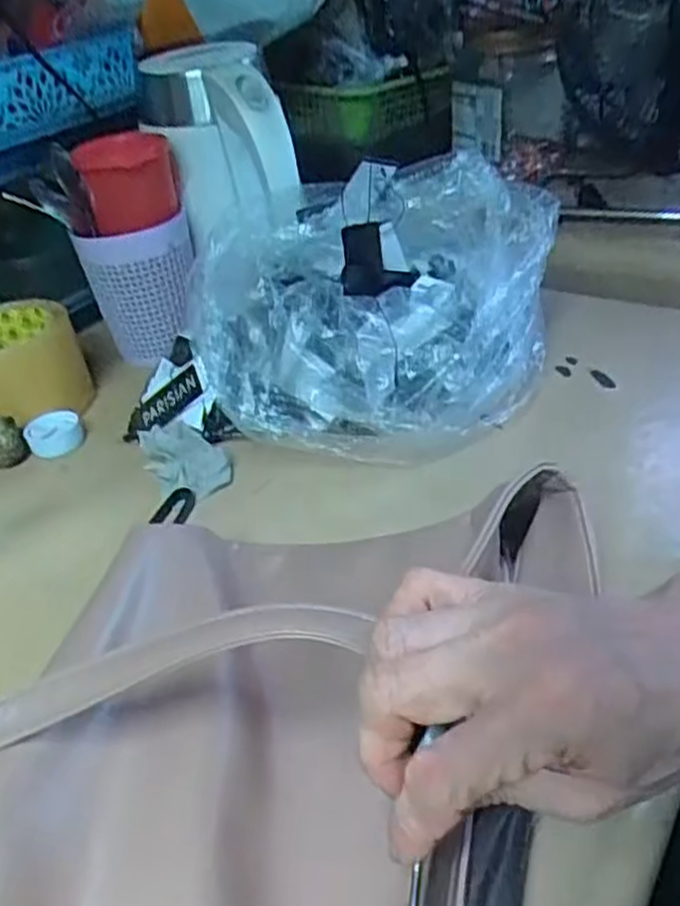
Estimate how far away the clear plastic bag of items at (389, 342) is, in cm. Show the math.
Endpoints: (189, 310), (543, 310)
Physical size ~ 25.4 cm
Size in the image = 543 - 189 = 354 px
Focal length ~ 780 px
Distance = focal length * physical size / size in the image = 780 * 25.4 / 354 = 56.0 cm
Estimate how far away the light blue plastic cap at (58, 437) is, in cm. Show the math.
Endpoints: (23, 434), (85, 434)
Physical size ~ 4.8 cm
Size in the image = 85 - 23 = 62 px
Distance = focal length * physical size / size in the image = 780 * 4.8 / 62 = 60.4 cm
